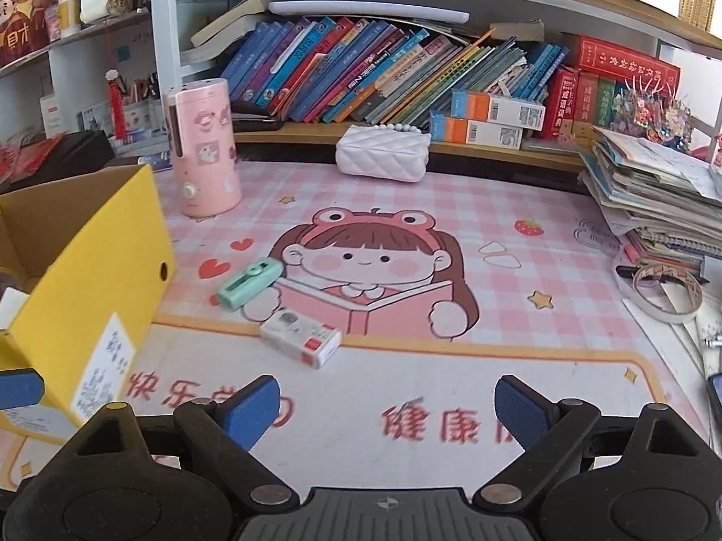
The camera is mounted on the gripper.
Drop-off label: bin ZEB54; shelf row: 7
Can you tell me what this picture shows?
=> A robot gripper's view of a desk with a pink cartoon mat, a yellow box, a small white box and a teal object on it, with a shelf of books behind.
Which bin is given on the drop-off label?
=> Bin ZEB54
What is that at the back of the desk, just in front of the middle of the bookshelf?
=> It's a white quilted purse.
Ignore everything else; how wide is the white quilted purse at (381, 152)?
=> 125 mm
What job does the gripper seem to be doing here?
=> It may be tidying up small items on the desk, though nothing is being held yet.
